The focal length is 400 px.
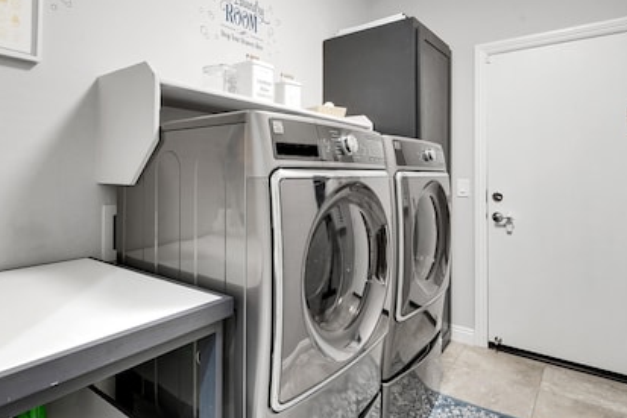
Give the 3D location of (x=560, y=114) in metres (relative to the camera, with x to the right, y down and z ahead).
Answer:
(1.63, -0.65, 2.83)

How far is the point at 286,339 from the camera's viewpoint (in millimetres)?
1129

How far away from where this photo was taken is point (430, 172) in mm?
2183

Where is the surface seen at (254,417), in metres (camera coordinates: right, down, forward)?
(-0.16, 0.53, 1.09)

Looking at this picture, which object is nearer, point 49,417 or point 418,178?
point 49,417

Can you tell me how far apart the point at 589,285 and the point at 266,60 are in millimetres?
2525

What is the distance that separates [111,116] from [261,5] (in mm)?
1333

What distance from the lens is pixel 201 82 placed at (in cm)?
195

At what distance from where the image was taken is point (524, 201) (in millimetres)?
2990

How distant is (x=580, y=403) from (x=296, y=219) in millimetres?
2271

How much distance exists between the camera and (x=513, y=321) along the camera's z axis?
310cm

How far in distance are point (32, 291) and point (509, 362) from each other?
116 inches

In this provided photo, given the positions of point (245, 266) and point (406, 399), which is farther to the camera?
point (406, 399)

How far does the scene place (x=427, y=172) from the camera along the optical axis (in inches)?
84.4

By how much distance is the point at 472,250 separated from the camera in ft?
10.5

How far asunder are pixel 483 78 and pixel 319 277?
2363mm

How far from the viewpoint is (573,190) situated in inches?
112

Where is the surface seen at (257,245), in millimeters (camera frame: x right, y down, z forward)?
(-154, 91, 1057)

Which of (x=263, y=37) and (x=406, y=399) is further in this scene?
(x=263, y=37)

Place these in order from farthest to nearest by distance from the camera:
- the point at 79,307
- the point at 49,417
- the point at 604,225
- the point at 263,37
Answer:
1. the point at 604,225
2. the point at 263,37
3. the point at 49,417
4. the point at 79,307

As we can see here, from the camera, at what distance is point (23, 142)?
50.1 inches

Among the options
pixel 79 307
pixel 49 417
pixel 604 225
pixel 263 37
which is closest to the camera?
pixel 79 307

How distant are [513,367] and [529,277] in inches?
23.7
